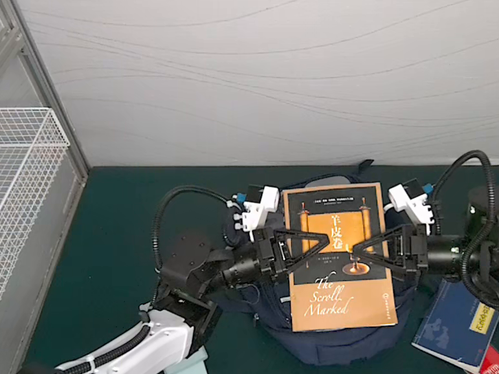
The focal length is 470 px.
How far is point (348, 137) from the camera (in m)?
1.209
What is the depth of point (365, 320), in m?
0.658
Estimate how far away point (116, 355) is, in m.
0.514
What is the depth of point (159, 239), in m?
0.599
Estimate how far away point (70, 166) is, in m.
1.228
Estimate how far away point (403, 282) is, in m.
0.704
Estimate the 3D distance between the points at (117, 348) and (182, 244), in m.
0.151
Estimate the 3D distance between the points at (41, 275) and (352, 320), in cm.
78.1
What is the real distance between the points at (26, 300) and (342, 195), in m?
0.762
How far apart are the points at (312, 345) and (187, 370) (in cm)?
23.3
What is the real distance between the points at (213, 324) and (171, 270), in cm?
10.8
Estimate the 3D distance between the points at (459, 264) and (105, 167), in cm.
96.8
